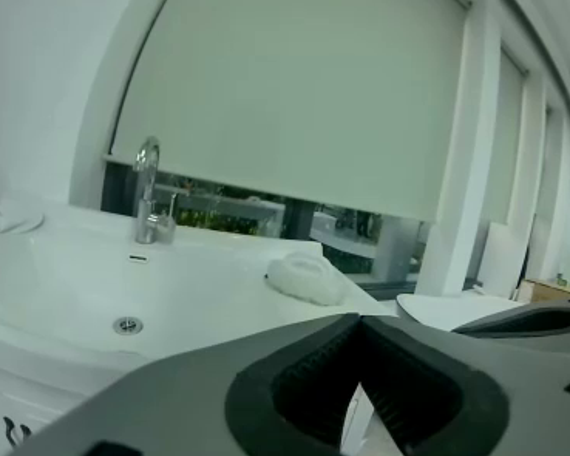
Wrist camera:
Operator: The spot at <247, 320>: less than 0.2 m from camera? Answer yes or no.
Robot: no
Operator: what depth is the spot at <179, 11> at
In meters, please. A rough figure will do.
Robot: approx. 0.63 m
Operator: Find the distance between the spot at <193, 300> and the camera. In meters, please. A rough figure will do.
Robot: approx. 0.44 m
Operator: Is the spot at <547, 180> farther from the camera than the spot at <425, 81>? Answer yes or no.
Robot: yes
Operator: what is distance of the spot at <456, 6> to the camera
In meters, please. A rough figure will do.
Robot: approx. 0.82 m
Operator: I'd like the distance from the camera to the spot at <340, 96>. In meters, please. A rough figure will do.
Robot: approx. 0.84 m
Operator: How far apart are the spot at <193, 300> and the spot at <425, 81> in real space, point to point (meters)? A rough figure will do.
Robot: approx. 1.33 m
